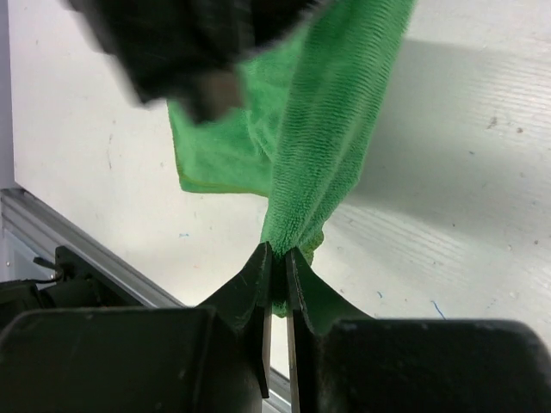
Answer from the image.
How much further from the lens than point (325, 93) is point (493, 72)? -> 8.6 centimetres.
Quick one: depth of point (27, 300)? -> 37.7 centimetres.
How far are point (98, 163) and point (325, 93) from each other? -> 40.2 centimetres.
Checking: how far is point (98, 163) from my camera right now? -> 42.9 centimetres.
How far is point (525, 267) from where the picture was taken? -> 20.8 centimetres.
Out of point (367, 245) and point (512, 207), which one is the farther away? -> Point (367, 245).
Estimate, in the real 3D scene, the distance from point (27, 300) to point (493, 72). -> 48.6 centimetres.
